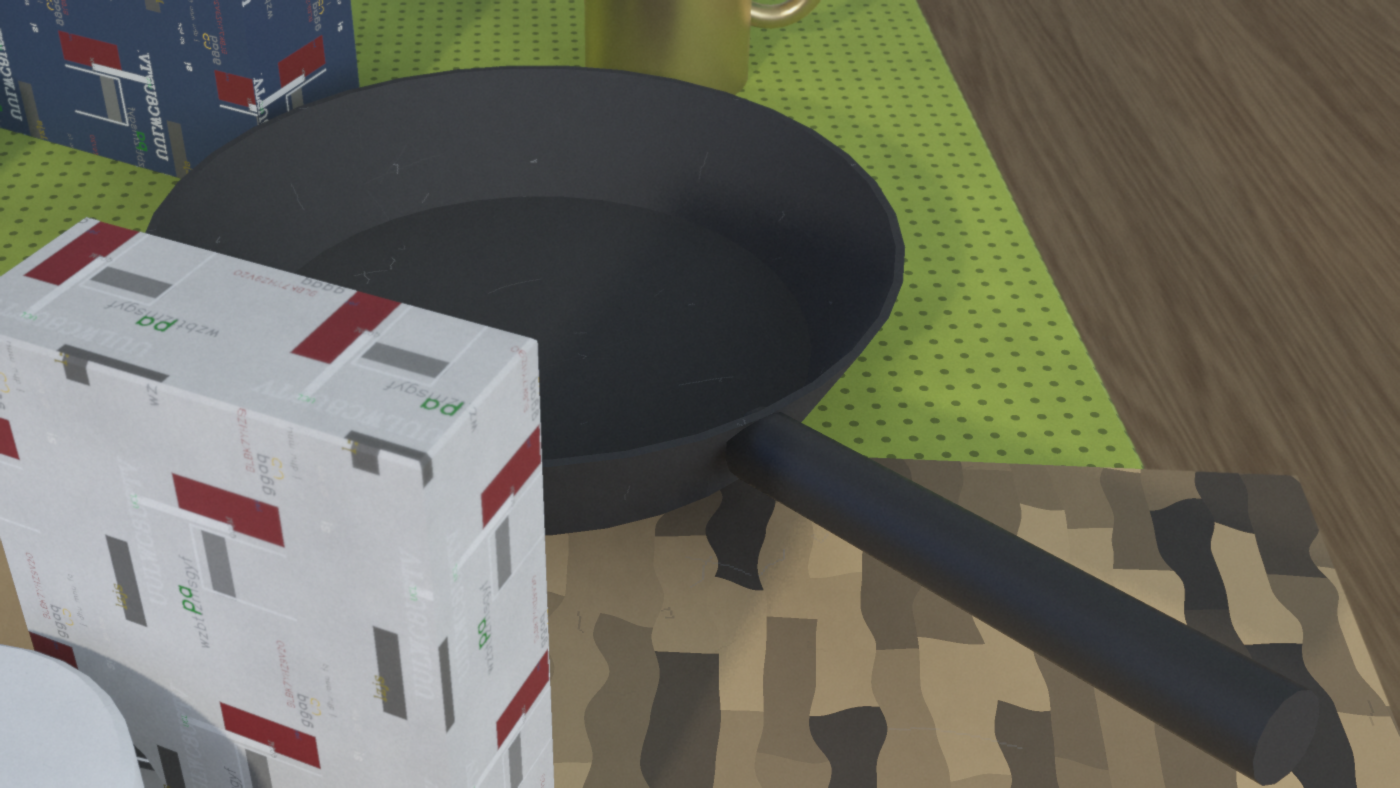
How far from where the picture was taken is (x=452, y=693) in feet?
0.904

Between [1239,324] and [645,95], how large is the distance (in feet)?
4.443

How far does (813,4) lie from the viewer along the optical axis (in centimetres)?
70.6

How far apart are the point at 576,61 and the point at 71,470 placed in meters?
0.484

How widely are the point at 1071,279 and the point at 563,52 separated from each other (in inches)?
49.20

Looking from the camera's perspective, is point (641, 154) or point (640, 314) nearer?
point (640, 314)

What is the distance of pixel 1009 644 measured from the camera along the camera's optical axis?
44.9 centimetres

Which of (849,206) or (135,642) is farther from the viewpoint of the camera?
(849,206)

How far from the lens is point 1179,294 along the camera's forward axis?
187.2cm

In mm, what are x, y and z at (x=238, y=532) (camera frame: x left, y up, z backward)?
(75, -22, -269)

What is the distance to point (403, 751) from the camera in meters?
0.285

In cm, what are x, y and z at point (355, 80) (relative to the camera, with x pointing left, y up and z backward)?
(13.6, 12.4, -65.5)

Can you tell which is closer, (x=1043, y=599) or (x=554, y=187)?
(x=1043, y=599)

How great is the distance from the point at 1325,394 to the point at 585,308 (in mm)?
1347

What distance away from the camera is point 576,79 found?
2.045 ft

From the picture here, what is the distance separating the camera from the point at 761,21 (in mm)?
708

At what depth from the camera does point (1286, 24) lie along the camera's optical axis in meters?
2.479
